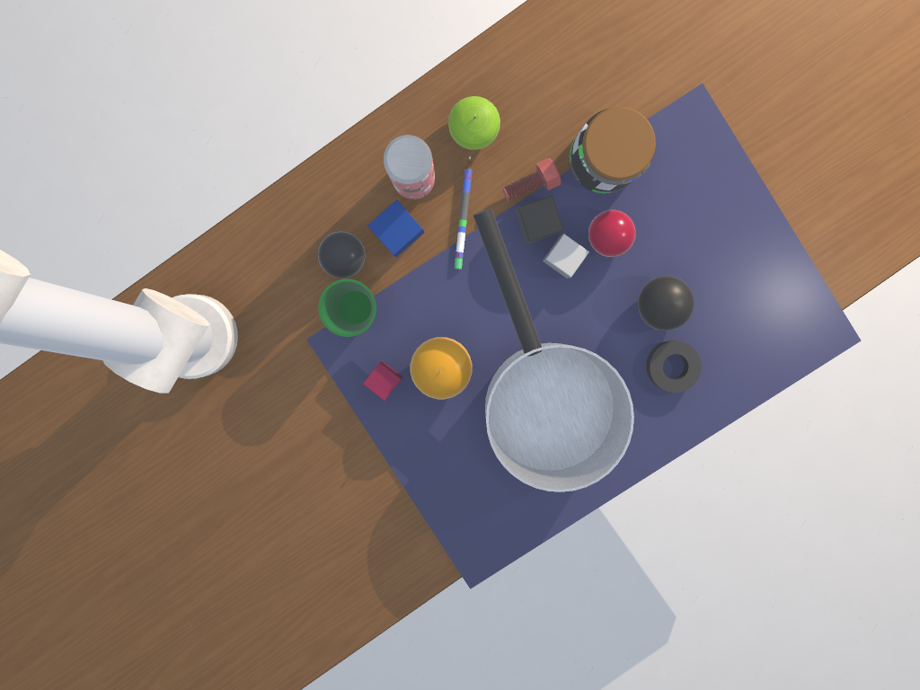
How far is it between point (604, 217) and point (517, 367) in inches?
8.33

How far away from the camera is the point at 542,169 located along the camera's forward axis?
3.144 feet

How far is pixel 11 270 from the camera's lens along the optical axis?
627 millimetres

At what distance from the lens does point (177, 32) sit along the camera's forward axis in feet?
5.302

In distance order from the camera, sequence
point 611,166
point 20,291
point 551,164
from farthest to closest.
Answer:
point 551,164 → point 611,166 → point 20,291

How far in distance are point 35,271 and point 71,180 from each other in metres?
0.203

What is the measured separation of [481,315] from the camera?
39.30 inches

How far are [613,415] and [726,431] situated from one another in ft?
2.519

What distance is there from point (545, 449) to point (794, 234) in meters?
0.412

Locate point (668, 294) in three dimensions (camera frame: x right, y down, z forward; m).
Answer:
(0.246, -0.060, 0.934)

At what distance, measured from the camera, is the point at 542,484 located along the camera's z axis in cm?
92.6

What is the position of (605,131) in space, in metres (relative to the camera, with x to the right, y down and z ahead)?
(0.163, -0.240, 0.892)

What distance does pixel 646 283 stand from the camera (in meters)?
0.998

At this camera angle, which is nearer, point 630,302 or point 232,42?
point 630,302

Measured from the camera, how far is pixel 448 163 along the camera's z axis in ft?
3.250

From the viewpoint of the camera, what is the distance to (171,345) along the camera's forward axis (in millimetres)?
832

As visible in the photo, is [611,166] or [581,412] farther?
[581,412]

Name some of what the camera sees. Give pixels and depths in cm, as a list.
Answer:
- ball (666, 303): 93.3 cm
- block (396, 228): 94.7 cm
